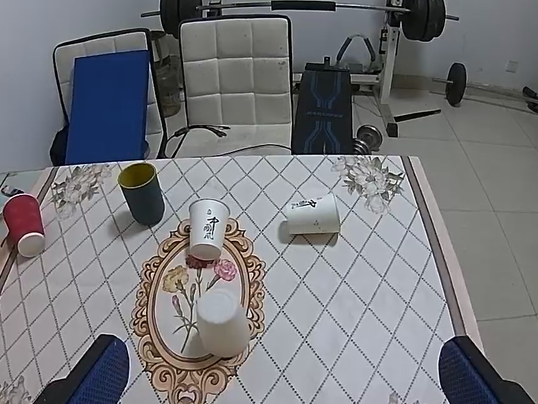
Q1. If this photo were rotated 90 degrees clockwise, would the dark green cup at (137, 181) end up nearer the bottom or top?
A1. top

Q2. When passing the red cup at (23, 218) over to the dark green cup at (137, 181), does the object travel rightward in the photo?
A2. yes

Q3. If the arm picks up the plain white cup at (222, 326) and sets it down on the red cup at (23, 218), is its sideways motion in the image leftward?
A3. yes

Q4. Which of the plain white cup at (222, 326) or the red cup at (23, 218) sits with a smaller gap to the image's upper border?
A4. the red cup

Q5. Rejecting the object shown lower in the frame, which of the plain white cup at (222, 326) or the red cup at (23, 218) would be chosen?
A5. the red cup

